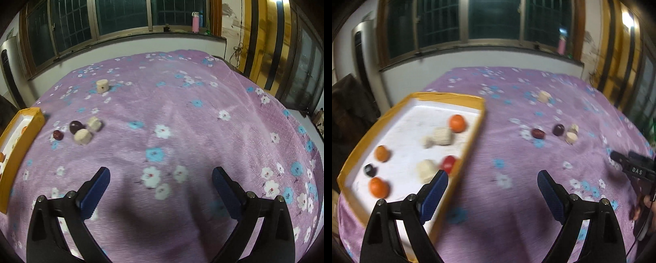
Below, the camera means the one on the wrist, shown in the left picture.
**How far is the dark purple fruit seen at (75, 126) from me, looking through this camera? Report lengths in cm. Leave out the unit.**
17.6

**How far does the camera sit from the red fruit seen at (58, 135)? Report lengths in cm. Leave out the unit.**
17.4

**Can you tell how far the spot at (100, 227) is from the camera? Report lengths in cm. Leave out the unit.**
9.2

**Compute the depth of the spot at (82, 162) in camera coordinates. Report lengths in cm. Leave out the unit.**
14.8

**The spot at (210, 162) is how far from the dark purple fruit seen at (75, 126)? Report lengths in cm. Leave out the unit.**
21.0

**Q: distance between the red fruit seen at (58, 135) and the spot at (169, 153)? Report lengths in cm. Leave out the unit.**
20.2

